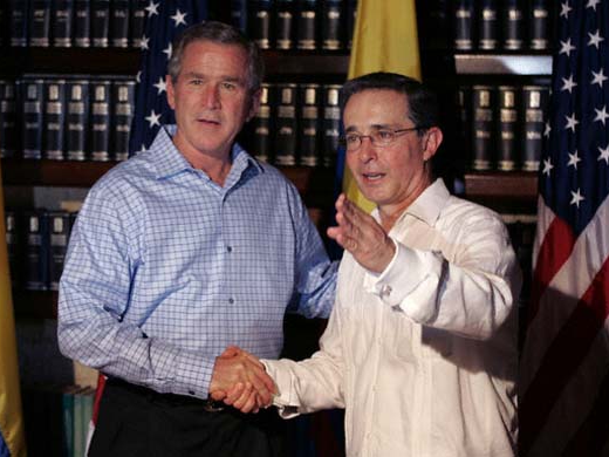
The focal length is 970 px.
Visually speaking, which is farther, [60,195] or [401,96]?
[60,195]

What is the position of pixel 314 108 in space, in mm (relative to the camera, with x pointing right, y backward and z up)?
(36, -3558, 440)

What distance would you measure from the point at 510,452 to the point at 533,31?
1982 millimetres

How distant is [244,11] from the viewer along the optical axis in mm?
3533

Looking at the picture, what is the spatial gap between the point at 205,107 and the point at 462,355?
1.00 m

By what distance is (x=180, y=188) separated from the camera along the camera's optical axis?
99.2 inches

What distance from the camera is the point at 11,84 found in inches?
147

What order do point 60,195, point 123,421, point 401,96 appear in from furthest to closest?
point 60,195 → point 123,421 → point 401,96

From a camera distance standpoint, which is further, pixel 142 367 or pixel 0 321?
pixel 0 321

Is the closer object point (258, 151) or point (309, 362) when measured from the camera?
point (309, 362)

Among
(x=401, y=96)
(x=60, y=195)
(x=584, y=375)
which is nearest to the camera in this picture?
(x=401, y=96)

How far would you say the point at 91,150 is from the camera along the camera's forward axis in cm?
369

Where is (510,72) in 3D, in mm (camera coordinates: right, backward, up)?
(728, -3456, 554)

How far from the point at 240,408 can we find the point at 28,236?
70.9 inches

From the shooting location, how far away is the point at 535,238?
10.9 feet

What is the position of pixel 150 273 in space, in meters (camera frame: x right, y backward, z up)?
(-0.38, -2.41, -0.11)

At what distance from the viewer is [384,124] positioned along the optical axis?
201 cm

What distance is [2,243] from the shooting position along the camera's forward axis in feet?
11.4

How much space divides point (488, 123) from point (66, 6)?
1.65 metres

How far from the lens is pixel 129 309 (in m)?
2.43

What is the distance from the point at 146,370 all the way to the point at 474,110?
1748 millimetres

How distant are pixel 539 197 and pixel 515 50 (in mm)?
553

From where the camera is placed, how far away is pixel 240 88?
8.37 ft
